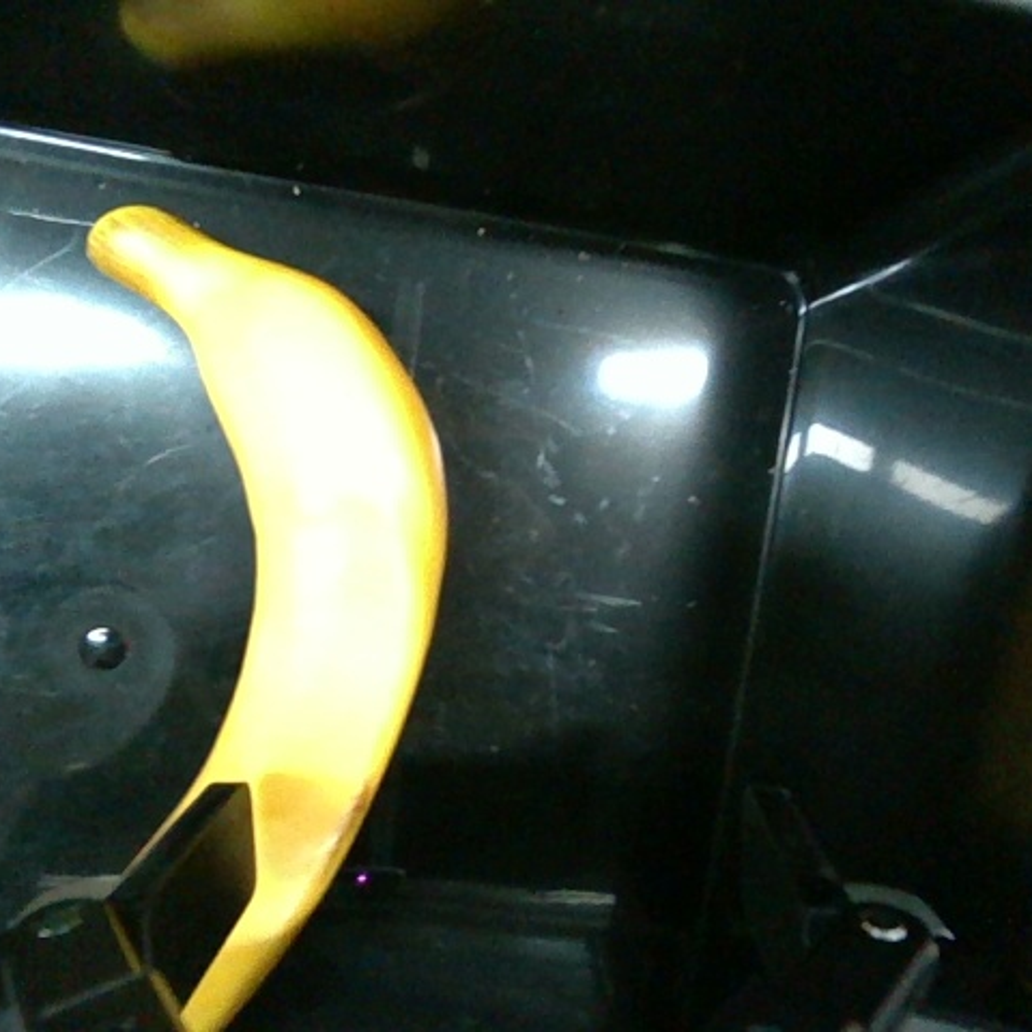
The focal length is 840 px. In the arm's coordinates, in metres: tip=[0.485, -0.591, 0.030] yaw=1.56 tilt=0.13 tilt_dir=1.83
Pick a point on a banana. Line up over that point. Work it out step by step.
Banana: at (179, 33)
Where the gripper would land: (490, 780)
Error right in the image ≈ -0.050 m
Error up in the image ≈ 0.142 m
Image right, in the arm's axes = (cos(yaw), sin(yaw)) = (cos(1.56), sin(1.56)) = (0.011, 1.000)
Image up, in the arm's axes = (-sin(yaw), cos(yaw)) = (-1.000, 0.011)
Move = error right × image right + error up × image up = -0.050 × (0.011, 1.000) + 0.142 × (-1.000, 0.011) = (-0.143, -0.048) m
Goal = tip + move = (0.485, -0.591) + (-0.143, -0.048) = (0.342, -0.639) m
Length of the move = √((-0.143)² + (-0.048)²) = 0.151 m
Lined up already (within 0.02 m)? 0.151 ≥ 0.02, so no
